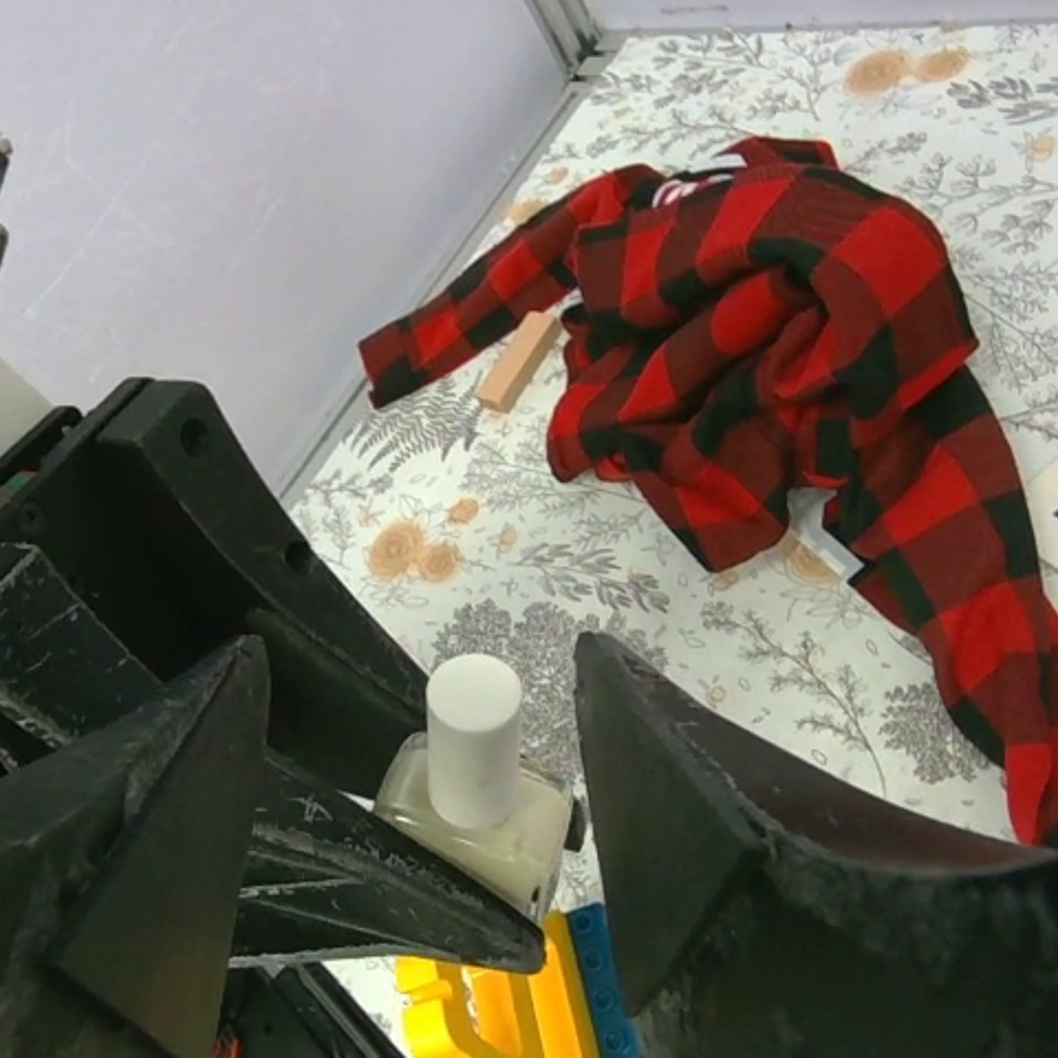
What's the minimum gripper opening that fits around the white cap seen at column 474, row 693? Roughly 1.5 centimeters.
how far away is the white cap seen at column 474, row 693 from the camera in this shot It's roughly 15.3 centimeters from the lens.
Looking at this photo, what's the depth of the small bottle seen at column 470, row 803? About 16.5 centimeters.
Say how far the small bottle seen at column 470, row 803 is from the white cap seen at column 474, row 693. Close to 2.5 centimeters.
